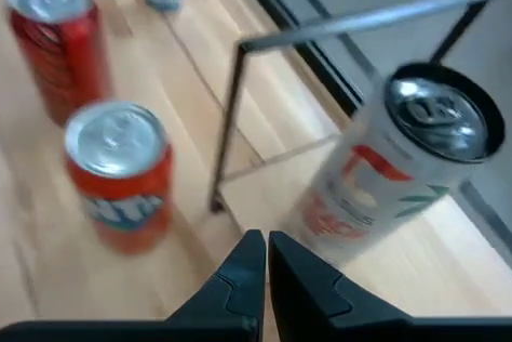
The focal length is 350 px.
State whether the silver canned beverage seen at (426, 132) appears left or right of the gripper. -> Right
Tell me which way, left or right, the TCP should go for the red can seen at (55, 23). -> Left
How far do you have to raise or lower the gripper, in its own frame, to point straight at the red can seen at (55, 23), in m? -> Up 0.078 m
Does the robot need to move its hand up or down, as its camera sees things, to point at the silver canned beverage seen at (426, 132)? -> Up
